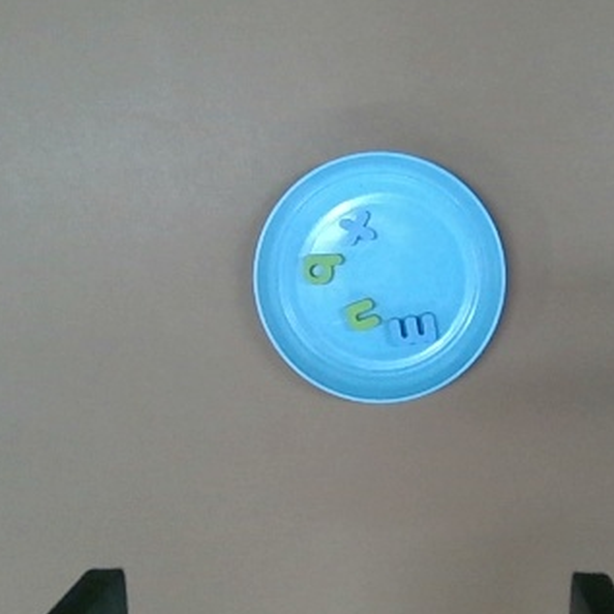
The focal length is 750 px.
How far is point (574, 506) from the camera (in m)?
0.650
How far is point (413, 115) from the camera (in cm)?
59.7
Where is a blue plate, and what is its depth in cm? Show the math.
Pixel: (378, 254)
Endpoints: (254, 277), (504, 277)
Apparent size = 504 - 254 = 250 px
True size ≈ 19.9 cm
Depth = focal length · true size / apparent size = 750 · 19.9 / 250 = 59.7 cm
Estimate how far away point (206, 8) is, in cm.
58.3
